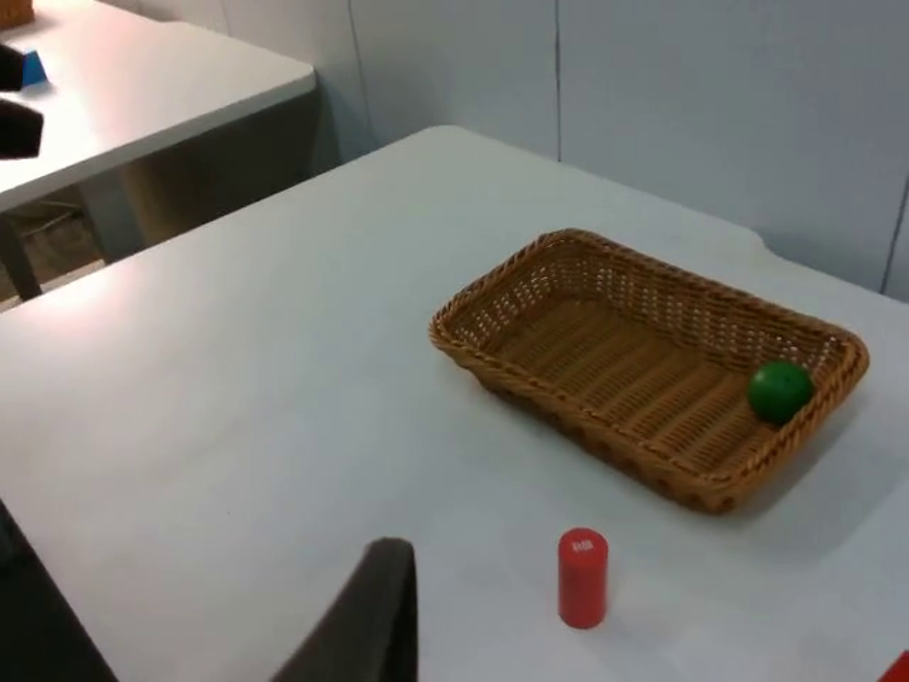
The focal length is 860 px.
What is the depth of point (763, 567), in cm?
55.3
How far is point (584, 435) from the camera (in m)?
0.626
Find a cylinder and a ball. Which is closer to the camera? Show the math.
Cylinder: at (583, 577), depth: about 49.7 cm
Ball: at (780, 391), depth: about 60.8 cm
Compare the depths: 49.7 < 60.8
Closer: cylinder
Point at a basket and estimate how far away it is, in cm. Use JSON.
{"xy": [611, 434], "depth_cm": 58.3}
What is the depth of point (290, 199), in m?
1.041
